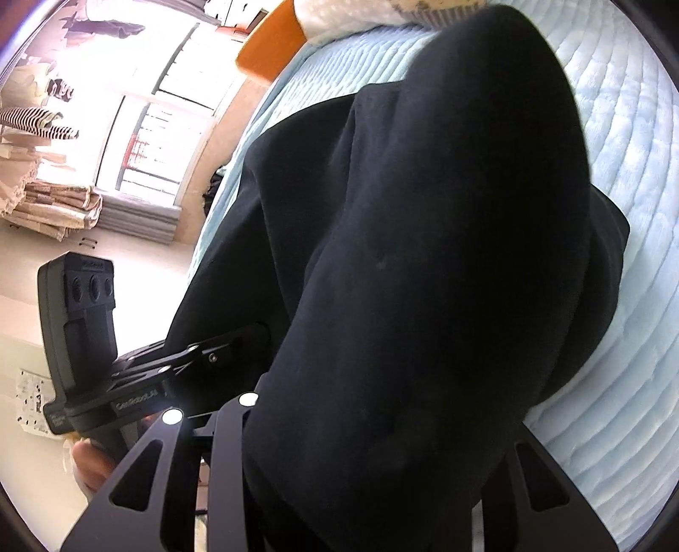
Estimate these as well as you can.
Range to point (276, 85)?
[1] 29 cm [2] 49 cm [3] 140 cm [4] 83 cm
2
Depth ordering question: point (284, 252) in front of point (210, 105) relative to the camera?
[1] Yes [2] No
1
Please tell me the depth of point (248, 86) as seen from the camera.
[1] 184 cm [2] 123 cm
1
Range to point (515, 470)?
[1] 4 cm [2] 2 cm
1
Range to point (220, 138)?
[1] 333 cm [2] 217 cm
2
